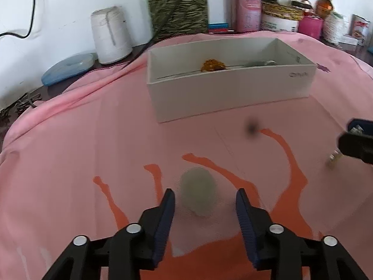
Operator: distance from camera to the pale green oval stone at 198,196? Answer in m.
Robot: 0.132 m
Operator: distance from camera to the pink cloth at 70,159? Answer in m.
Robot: 0.157 m
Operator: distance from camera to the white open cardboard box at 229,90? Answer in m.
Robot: 0.172 m
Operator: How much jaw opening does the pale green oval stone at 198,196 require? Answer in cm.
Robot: 3.3 cm
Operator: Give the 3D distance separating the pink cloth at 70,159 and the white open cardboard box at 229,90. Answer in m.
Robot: 0.180 m
